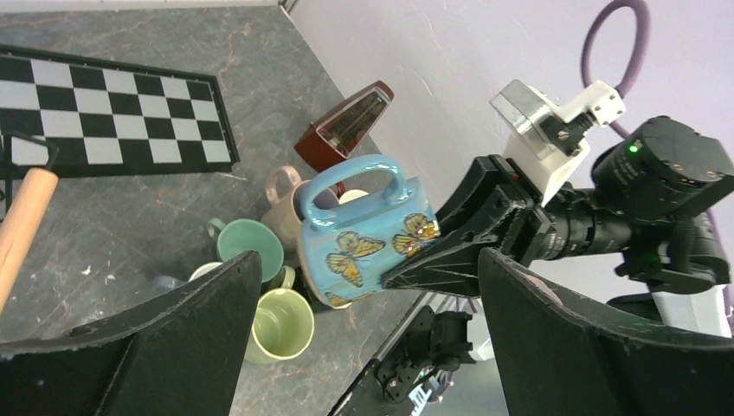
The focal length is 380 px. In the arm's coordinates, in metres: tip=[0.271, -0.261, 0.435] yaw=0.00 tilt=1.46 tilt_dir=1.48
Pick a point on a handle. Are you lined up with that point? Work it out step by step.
Handle: pixel (23, 217)
Spot straight below the gripper: (150, 374)
Offset right in the picture ≈ -0.138 m
Offset up in the picture ≈ 0.071 m
Picture right, in the arm's axes = (cos(yaw), sin(yaw)) = (cos(0.00), sin(0.00)) = (1.000, 0.000)
Picture up, in the arm's axes = (-sin(yaw), cos(yaw)) = (0.000, 1.000)
Move = offset right × picture right + offset up × picture up = -0.138 × (1.000, 0.000) + 0.071 × (0.000, 1.000) = (-0.138, 0.071) m
Target = tip + move = (0.271, -0.261) + (-0.138, 0.071) = (0.133, -0.190) m
Distance to move = √((-0.138)² + 0.071²) = 0.155 m
Lined up (within 0.02 m)? 0.155 ≥ 0.02, so no
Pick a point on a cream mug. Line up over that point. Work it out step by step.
Cream mug: pixel (284, 217)
Spot straight below the gripper: (150, 374)
Offset right in the picture ≈ 0.102 m
Offset up in the picture ≈ 0.206 m
Picture right, in the arm's axes = (cos(yaw), sin(yaw)) = (cos(0.00), sin(0.00)) = (1.000, 0.000)
Picture up, in the arm's axes = (-sin(yaw), cos(yaw)) = (0.000, 1.000)
Move = offset right × picture right + offset up × picture up = 0.102 × (1.000, 0.000) + 0.206 × (0.000, 1.000) = (0.102, 0.206) m
Target = tip + move = (0.271, -0.261) + (0.102, 0.206) = (0.373, -0.055) m
Distance to move = √(0.102² + 0.206²) = 0.230 m
Lined up to begin with (within 0.02 m)? 0.230 ≥ 0.02, so no
